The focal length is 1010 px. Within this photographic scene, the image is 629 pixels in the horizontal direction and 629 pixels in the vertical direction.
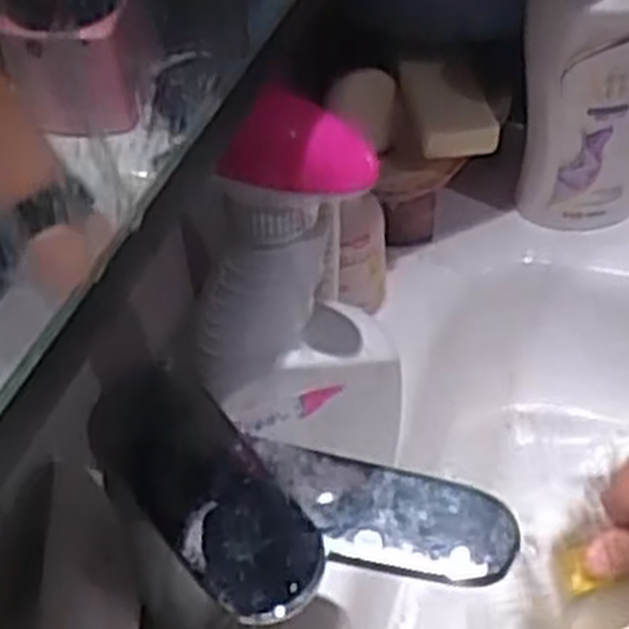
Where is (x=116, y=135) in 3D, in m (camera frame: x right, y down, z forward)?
(-0.148, -0.135, 0.768)

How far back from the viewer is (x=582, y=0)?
0.536 meters

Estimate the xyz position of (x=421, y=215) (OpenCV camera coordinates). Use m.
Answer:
(0.069, -0.064, 0.645)

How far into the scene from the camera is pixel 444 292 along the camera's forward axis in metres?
0.660

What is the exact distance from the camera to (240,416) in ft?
1.441

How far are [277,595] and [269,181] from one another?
138 mm

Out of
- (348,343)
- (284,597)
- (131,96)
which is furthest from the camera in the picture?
(131,96)

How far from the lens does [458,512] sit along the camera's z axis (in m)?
0.394

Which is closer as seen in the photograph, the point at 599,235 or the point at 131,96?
the point at 599,235

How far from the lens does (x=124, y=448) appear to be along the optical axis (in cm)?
37.2

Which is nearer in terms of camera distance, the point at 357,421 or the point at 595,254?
the point at 357,421

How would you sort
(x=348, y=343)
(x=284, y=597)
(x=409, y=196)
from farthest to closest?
(x=409, y=196) → (x=348, y=343) → (x=284, y=597)

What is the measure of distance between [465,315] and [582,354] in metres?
0.083

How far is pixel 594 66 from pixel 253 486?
0.332 meters

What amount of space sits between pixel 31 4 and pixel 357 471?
0.464m

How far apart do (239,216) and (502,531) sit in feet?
0.506

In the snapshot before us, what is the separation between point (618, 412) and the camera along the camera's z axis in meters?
0.674

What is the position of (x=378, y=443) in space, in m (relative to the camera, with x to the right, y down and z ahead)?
(0.035, 0.068, 0.559)

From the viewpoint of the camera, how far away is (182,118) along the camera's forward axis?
744 mm

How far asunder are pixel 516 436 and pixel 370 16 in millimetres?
292

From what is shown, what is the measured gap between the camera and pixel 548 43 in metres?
0.567

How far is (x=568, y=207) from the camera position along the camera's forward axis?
650 millimetres
